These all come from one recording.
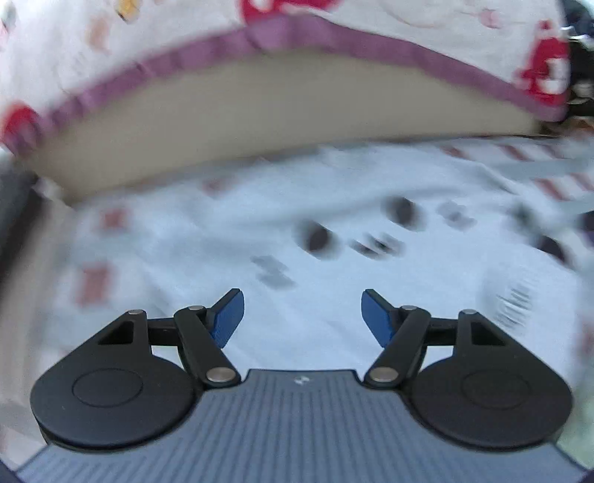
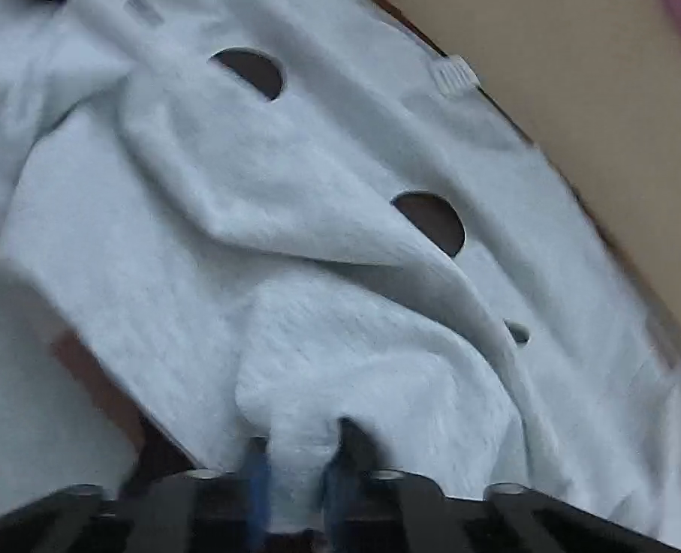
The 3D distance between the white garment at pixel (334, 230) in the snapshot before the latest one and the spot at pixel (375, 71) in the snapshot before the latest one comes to 27.3 cm.
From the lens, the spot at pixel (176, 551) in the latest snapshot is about 6.5 cm away.
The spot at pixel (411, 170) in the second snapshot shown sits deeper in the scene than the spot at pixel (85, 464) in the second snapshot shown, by 14.9 cm.
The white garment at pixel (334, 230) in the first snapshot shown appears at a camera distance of 33.0 cm.
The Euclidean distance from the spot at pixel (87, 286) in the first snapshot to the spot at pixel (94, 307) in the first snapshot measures 4.2 cm.
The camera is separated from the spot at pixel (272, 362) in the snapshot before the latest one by 22.4 cm.
